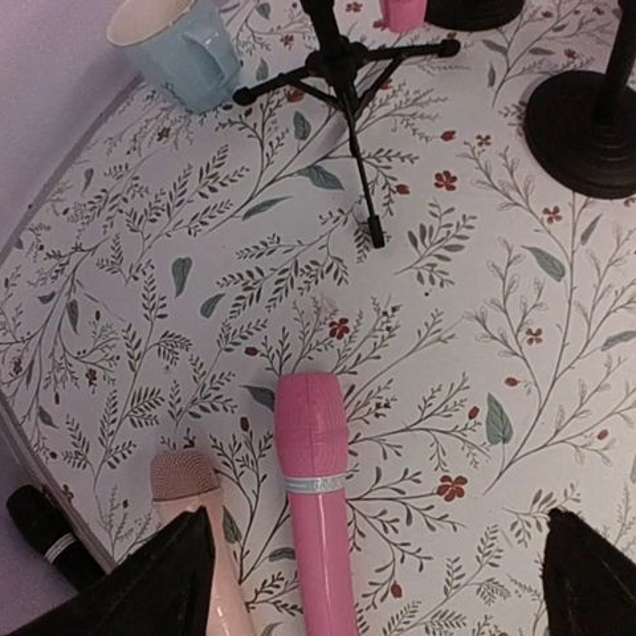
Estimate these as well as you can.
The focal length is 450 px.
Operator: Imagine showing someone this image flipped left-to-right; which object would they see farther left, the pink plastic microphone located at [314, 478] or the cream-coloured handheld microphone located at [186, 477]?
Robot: The pink plastic microphone
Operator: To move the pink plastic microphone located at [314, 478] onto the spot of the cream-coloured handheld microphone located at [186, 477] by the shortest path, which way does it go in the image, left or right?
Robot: Left
